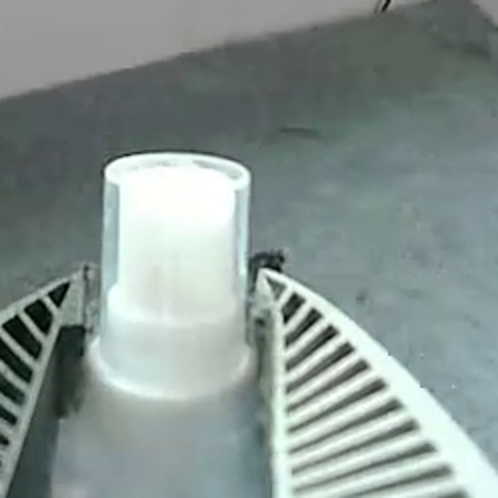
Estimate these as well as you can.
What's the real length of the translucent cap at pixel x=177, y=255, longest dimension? About 0.034 m.
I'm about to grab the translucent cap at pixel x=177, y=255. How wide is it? About 0.020 m.
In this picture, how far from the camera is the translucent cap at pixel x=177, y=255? About 0.119 m.
